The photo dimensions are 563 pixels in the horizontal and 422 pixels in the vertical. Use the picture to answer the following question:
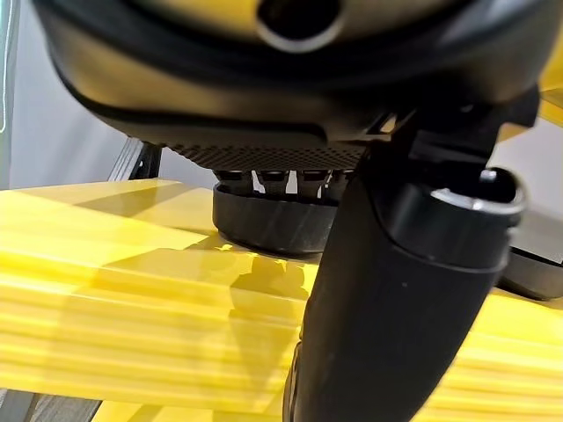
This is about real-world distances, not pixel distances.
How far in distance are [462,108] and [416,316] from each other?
1.59 inches

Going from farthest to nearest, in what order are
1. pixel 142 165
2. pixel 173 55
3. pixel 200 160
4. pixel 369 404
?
pixel 142 165, pixel 200 160, pixel 369 404, pixel 173 55

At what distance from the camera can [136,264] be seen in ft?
0.403

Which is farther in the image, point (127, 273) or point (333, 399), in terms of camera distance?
point (127, 273)

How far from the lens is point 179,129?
0.061m

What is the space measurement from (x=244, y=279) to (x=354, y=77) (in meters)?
0.103

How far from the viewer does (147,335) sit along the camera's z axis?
116 millimetres

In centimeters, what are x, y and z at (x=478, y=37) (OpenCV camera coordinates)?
(2.7, -2.7, 3.9)

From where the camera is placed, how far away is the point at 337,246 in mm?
63

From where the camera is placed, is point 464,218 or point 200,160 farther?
point 200,160

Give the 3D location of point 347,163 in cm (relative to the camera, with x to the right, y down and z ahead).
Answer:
(1.7, -2.0, 8.8)

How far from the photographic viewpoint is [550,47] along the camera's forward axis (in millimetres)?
45

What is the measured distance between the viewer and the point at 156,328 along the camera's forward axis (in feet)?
0.379

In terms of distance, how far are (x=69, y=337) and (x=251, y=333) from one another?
7.6 centimetres

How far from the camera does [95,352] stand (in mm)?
115

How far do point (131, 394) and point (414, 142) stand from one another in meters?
0.150

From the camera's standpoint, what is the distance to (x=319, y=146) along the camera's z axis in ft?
0.221

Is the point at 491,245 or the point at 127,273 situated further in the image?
the point at 127,273

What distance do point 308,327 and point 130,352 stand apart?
0.301 ft

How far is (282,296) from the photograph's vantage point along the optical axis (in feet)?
0.389

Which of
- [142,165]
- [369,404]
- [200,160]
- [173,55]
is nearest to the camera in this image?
[173,55]

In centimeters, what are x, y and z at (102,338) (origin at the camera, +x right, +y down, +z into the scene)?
(-8.2, 5.0, 11.4)

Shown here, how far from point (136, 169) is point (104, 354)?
47.1 cm
